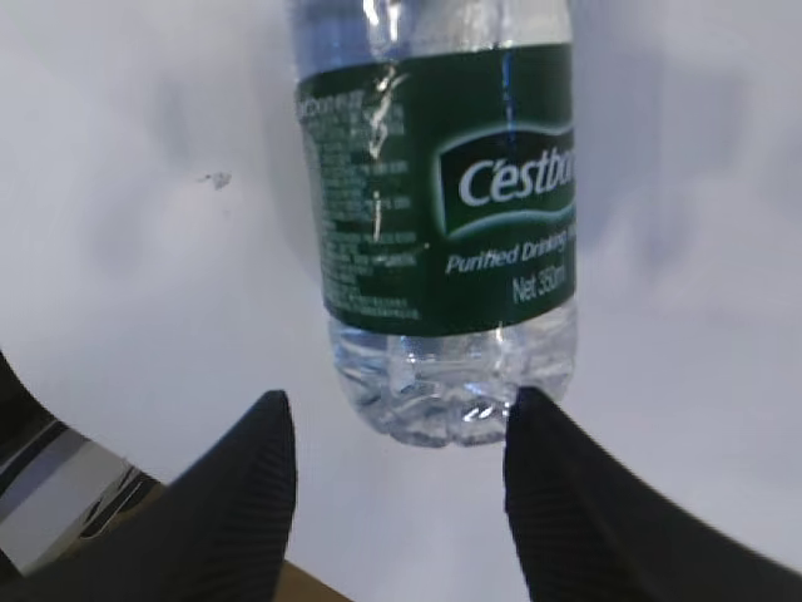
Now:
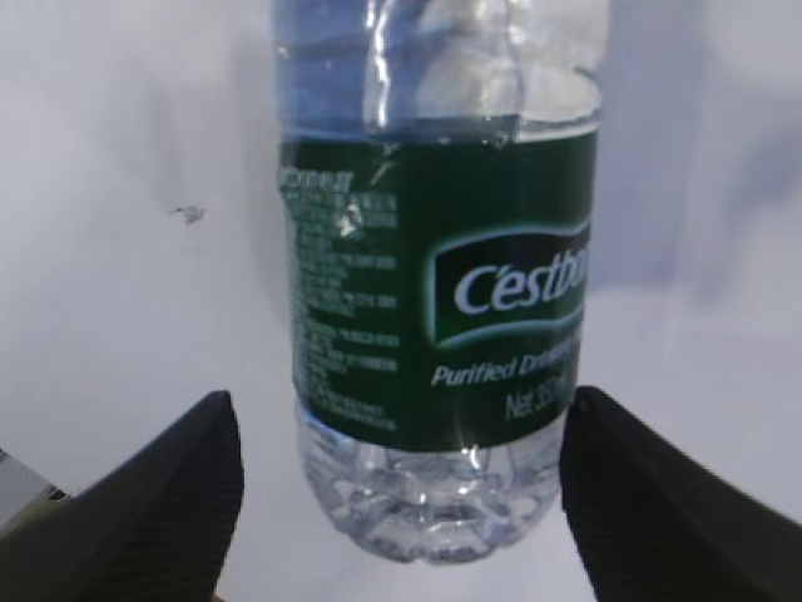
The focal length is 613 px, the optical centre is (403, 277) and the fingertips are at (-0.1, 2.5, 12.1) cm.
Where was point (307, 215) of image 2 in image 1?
[327, 136]
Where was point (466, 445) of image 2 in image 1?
[481, 328]
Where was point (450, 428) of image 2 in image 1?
[466, 311]
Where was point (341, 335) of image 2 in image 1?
[365, 240]
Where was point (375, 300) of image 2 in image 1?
[391, 203]
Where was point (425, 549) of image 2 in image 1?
[456, 435]
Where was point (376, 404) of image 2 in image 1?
[401, 297]
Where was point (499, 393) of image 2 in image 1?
[505, 277]
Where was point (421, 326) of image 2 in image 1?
[433, 221]
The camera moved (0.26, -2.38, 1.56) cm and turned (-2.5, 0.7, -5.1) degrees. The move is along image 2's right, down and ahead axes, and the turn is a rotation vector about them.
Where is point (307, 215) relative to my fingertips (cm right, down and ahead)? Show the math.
Match in image 1: (327, 136)
Lens distortion: small
With the camera's turn undone = (327, 136) rotated by (2.5, -0.7, 5.1) degrees = (333, 101)
Shift in y = 101 - 215 = -114 px
Pixels from centre = 101 - 277 = -176 px
Depth = (focal length * move down - pixels from centre * move ahead) / shift = (613 * (-2.38) - (-176) * 1.56) / (-114) = (-1458.94 - (-274.56)) / (-114) = -1184.38 / (-114) = 10.4 cm
Right of the camera = (x - centre x) * depth / focal length = (307 - 403) * 10.4 / 613 = -1.6 cm
Down from the camera = (y - centre y) * depth / focal length = (215 - 277) * 10.4 / 613 = -1.1 cm
From the fingertips = (right, down, depth) - fingertips = (-1.6, -1.1, 10.4) - (-0.1, 2.5, 12.1) = (-1.5, -3.6, -1.7) cm
Would the fingertips close on that exact spot? no
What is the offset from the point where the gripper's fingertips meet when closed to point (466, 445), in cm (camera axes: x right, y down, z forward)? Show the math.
Match in image 1: (481, 328)
Lens distortion: small
With the camera's turn undone = (481, 328) rotated by (2.5, -0.7, 5.1) degrees = (470, 307)
Shift in y = 307 - 445 = -138 px
Pixels from centre = 307 - 277 = 30 px
Depth = (focal length * move down - pixels from centre * move ahead) / shift = (613 * (-2.38) - 30 * 1.56) / (-138) = (-1458.94 - 46.8) / (-138) = -1505.74 / (-138) = 10.9 cm
Right of the camera = (x - centre x) * depth / focal length = (466 - 403) * 10.9 / 613 = 1.1 cm
Down from the camera = (y - centre y) * depth / focal length = (445 - 277) * 10.9 / 613 = 3.0 cm
From the fingertips = (right, down, depth) - fingertips = (1.1, 3.0, 10.9) - (-0.1, 2.5, 12.1) = (1.2, 0.5, -1.2) cm
Would the fingertips close on that exact spot? yes
